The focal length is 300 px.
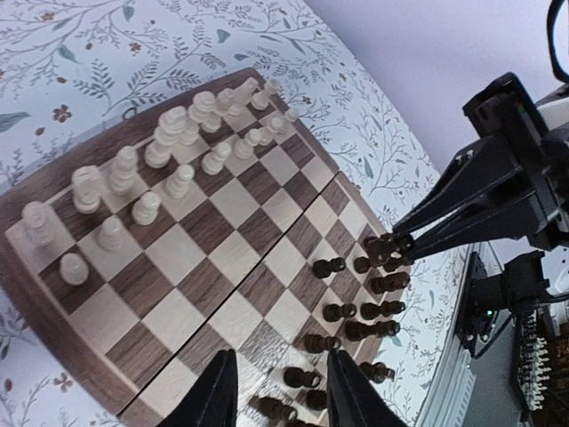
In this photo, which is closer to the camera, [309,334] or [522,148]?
[522,148]

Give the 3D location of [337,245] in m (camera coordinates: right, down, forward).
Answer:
(0.049, 0.032, 0.267)

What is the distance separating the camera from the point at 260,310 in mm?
203

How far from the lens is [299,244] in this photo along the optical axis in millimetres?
242

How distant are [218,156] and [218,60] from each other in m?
0.166

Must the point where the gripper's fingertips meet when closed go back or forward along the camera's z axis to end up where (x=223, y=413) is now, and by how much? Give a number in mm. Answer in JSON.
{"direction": "back", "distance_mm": 20}

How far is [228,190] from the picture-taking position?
0.730 ft

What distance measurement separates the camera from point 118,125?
0.621ft

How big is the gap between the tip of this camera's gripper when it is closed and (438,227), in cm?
10.6

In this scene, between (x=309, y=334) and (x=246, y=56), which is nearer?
(x=309, y=334)

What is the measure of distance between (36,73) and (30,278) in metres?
0.176

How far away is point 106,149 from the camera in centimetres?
17.9

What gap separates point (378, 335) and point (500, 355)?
510mm

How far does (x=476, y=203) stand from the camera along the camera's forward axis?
0.444 ft

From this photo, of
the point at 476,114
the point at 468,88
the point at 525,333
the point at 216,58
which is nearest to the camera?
the point at 476,114

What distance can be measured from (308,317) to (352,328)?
4.3 centimetres

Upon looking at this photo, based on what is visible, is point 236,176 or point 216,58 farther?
point 216,58

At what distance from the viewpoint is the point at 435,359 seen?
33.6 centimetres

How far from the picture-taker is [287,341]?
0.673ft

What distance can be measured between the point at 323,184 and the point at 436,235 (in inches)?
5.91

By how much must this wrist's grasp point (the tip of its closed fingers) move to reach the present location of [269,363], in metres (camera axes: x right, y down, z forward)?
(-0.009, 0.054, 0.097)

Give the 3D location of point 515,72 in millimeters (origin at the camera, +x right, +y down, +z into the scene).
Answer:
(415, -243, 392)

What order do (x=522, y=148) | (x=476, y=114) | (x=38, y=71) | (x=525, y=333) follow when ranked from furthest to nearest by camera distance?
(x=525, y=333), (x=38, y=71), (x=476, y=114), (x=522, y=148)

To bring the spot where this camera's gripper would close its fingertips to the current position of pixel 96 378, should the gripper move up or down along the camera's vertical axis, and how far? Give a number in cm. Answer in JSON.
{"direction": "down", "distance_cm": 4.1}

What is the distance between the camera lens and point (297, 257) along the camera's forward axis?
236 millimetres

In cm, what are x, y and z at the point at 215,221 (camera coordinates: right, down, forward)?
(-4.6, 0.8, 20.8)

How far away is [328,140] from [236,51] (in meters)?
0.157
